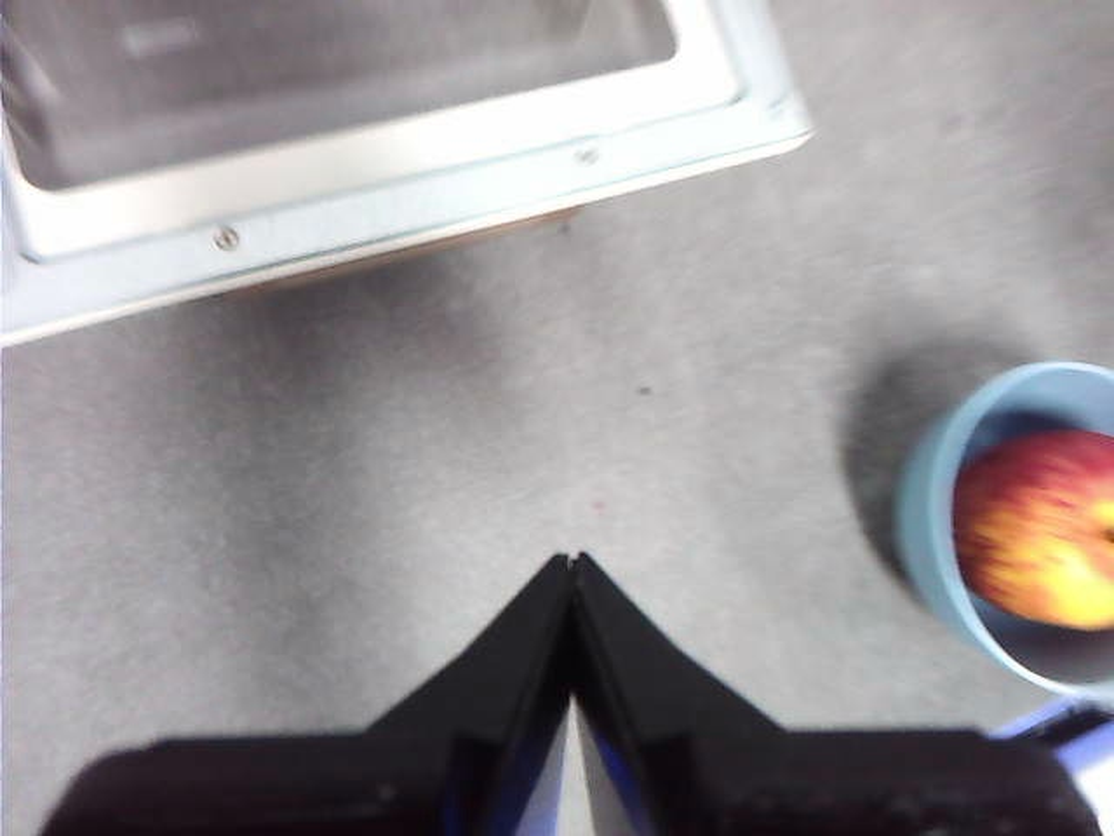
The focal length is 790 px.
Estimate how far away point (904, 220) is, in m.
0.35
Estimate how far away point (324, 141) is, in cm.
26.2
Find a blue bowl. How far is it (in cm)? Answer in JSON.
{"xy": [1041, 396], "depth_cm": 31.2}
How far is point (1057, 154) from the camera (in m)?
0.38
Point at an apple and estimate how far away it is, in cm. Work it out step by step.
Position in the image: (1034, 500)
Endpoints: (1033, 434), (1033, 619)
Span in pixels = 619 − 434 = 185 px
True span ≈ 6.5 cm
Distance from the camera = focal length × true span / span in pixels = 790 × 6.5 / 185 = 27.8 cm
